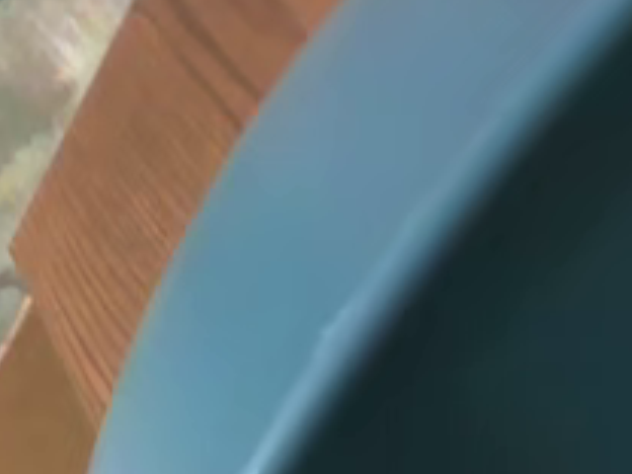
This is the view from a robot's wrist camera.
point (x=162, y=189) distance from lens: 49 centimetres.
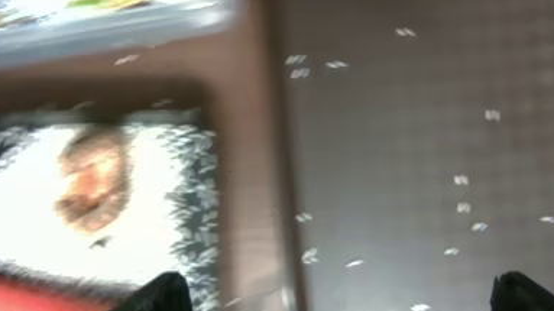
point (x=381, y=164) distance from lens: 31 centimetres.
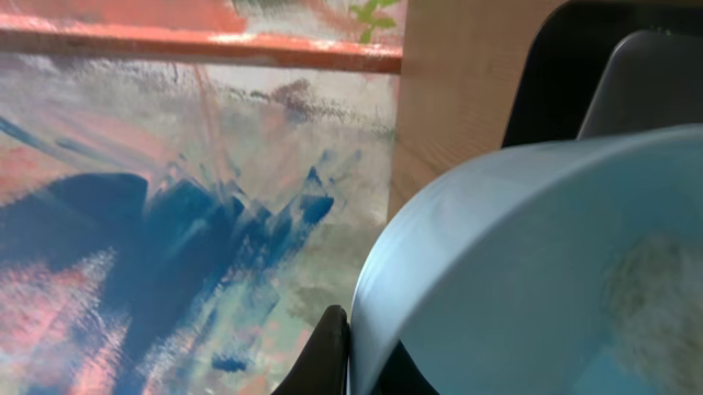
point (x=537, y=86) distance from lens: 19 centimetres.
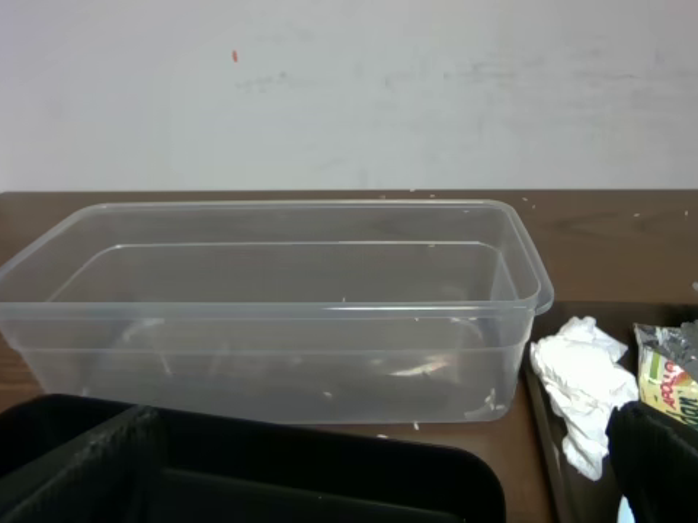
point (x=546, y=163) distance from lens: 57 centimetres.
